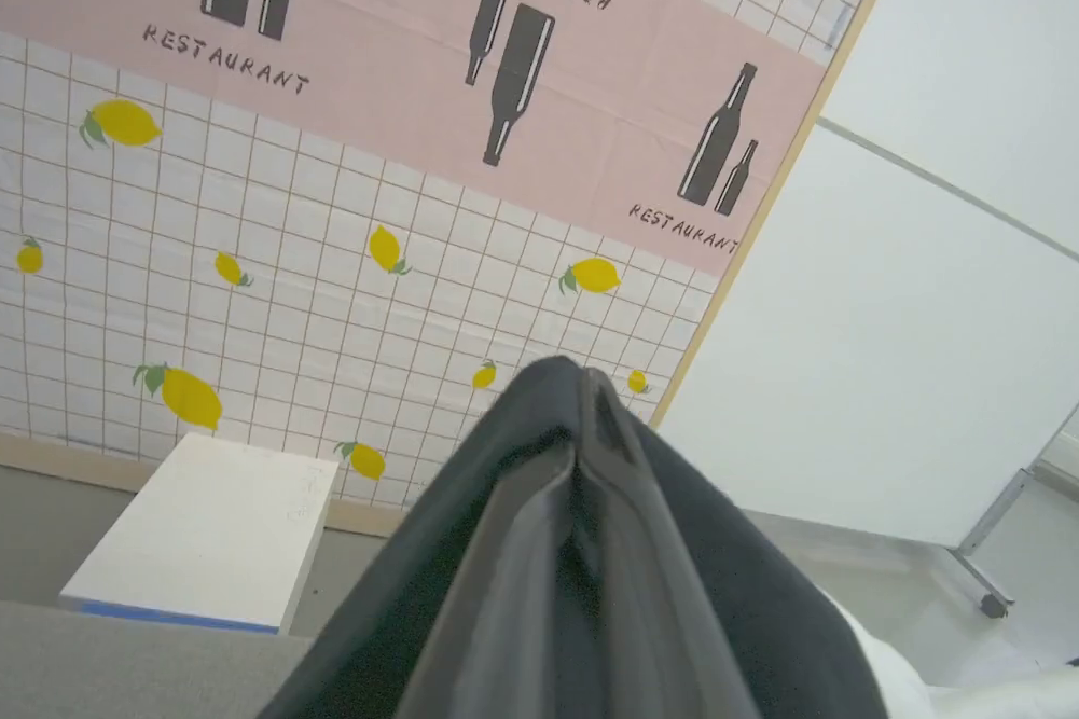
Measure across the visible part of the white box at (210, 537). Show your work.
Actual span: about 22.3 cm
Edge pixels: (117, 517), (313, 559)
Span in pixels = sqrt((313 - 117)^2 + (559 - 517)^2) = 200 px
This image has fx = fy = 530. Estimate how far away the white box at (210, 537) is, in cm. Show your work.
Depth = focal length * actual span / span in pixels = 530 * 22.3 / 200 = 59.1 cm
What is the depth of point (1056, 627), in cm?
134.2
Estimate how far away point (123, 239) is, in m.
0.624
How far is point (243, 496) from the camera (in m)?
0.691
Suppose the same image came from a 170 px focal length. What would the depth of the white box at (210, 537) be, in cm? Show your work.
Depth = focal length * actual span / span in pixels = 170 * 22.3 / 200 = 19.0 cm
